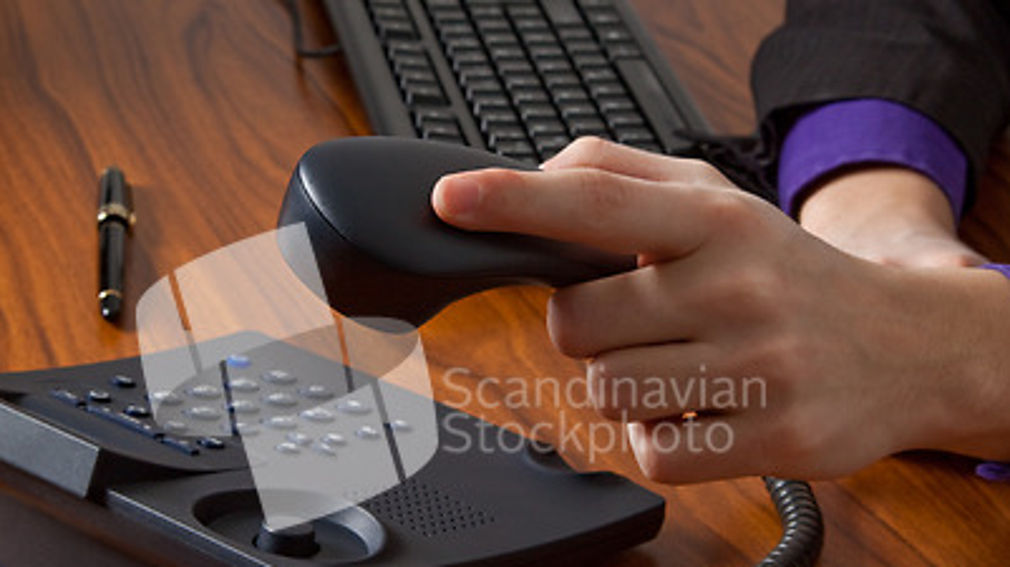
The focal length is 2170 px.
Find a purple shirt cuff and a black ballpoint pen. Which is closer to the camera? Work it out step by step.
Purple shirt cuff: pixel (867, 147), depth ~ 88.4 cm
Black ballpoint pen: pixel (112, 238), depth ~ 78.1 cm
Compare the depths: 78.1 < 88.4
Answer: black ballpoint pen
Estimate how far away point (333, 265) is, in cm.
59.5
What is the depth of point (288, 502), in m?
0.623
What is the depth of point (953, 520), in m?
0.711
